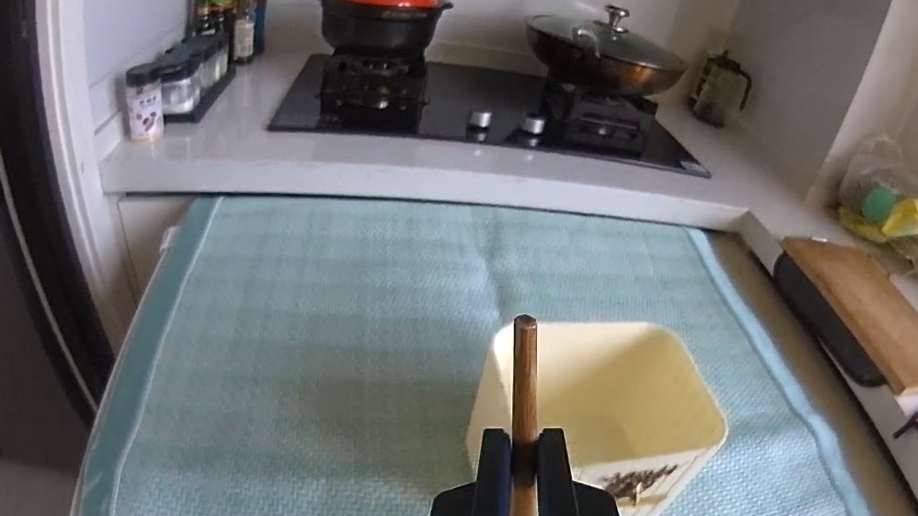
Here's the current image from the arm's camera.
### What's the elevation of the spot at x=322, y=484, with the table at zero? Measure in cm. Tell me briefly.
It's 0.0 centimeters up.

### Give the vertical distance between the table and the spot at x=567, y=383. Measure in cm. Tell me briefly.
Its height is 6.9 centimeters.

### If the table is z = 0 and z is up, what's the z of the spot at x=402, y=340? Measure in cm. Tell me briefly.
Its height is 0.0 centimeters.

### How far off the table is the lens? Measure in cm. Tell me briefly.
It's 39.0 centimeters up.

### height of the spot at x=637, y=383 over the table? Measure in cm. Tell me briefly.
Its height is 7.7 centimeters.

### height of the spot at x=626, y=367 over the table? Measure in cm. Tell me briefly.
It's 8.8 centimeters up.

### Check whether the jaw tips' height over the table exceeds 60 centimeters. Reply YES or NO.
NO.

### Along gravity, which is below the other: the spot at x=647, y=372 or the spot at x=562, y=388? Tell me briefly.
It's the spot at x=562, y=388.

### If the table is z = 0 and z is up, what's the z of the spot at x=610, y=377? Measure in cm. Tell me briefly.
It's 7.5 centimeters up.

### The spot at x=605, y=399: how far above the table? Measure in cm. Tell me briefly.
Its height is 5.3 centimeters.

